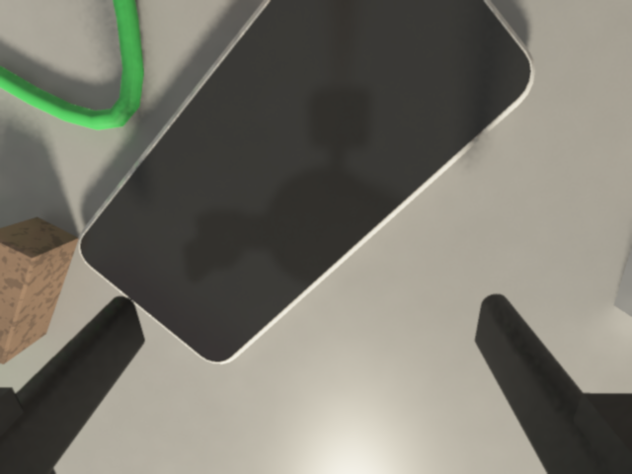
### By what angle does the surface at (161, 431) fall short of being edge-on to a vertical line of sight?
roughly 90 deg

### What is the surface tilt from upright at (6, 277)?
roughly 90 deg

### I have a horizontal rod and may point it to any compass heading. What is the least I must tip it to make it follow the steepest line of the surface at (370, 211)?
roughly 0 deg

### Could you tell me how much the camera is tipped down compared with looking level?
roughly 72 deg

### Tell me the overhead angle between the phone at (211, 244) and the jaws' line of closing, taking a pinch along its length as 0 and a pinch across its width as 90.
roughly 44 deg

